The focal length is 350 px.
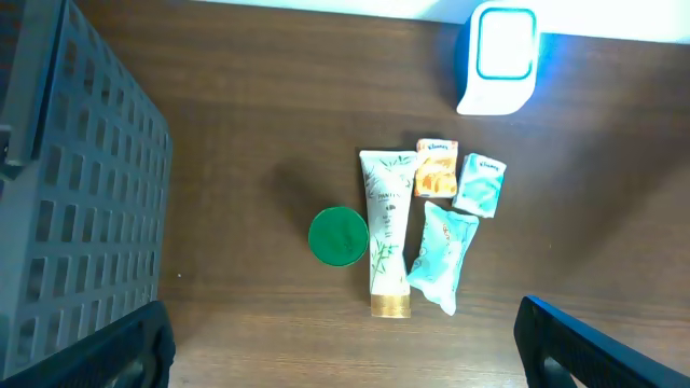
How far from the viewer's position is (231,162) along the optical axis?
0.471 meters

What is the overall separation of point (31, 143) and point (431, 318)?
435 mm

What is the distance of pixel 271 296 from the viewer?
44.8 centimetres

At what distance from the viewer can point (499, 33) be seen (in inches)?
16.97

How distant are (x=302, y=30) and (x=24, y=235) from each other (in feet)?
1.368

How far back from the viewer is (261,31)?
1.644 ft

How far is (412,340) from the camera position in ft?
1.481

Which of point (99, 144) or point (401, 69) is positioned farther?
point (401, 69)

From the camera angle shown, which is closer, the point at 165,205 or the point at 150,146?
the point at 150,146

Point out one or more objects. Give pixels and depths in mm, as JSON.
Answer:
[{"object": "scanner", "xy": [496, 58], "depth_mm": 437}, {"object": "grey crate", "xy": [76, 217], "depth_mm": 257}]

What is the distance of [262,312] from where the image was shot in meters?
0.445

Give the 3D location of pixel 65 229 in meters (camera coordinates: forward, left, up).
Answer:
(0.245, 0.200, -0.024)

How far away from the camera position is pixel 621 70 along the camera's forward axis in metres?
0.527

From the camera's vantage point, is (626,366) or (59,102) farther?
(59,102)

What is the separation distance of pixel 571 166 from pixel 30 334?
1.992 feet

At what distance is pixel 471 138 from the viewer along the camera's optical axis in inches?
19.55

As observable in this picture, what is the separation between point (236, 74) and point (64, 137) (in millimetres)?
285

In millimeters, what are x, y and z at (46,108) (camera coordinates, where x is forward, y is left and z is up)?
(215, 187, 54)
